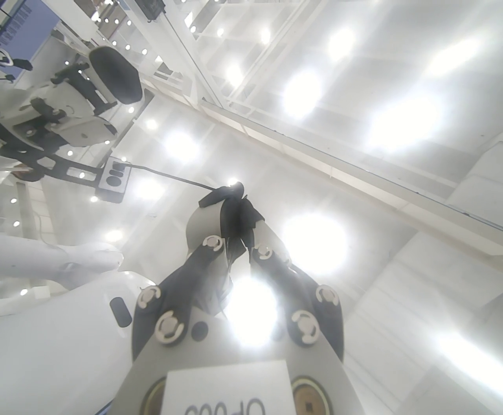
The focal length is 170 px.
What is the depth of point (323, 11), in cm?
308.7
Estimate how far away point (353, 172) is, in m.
2.048
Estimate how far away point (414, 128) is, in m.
2.077
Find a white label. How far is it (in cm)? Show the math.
Position in the image: (259, 388)
Opposite edges: (165, 387), (290, 387)
Apparent size = 290 - 165 = 125 px
Actual size ≈ 3.5 cm
Depth = focal length × actual size / apparent size = 170 × 3.5 / 125 = 4.8 cm
